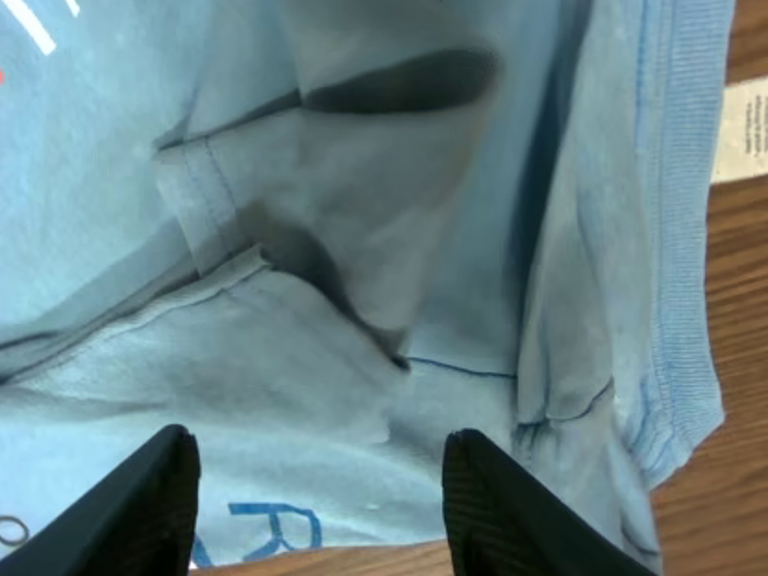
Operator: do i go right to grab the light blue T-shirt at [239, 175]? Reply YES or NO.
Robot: NO
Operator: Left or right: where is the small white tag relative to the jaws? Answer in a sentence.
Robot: To line up with the small white tag, the gripper must shift right.
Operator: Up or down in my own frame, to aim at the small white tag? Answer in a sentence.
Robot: In image space, the end effector points at the small white tag after moving up.
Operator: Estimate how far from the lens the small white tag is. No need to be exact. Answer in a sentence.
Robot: The distance between the lens and the small white tag is 155 millimetres.
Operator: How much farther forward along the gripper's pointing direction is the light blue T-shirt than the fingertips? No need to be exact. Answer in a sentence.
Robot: The along-axis distance from the fingertips to the light blue T-shirt works out to 86 millimetres.
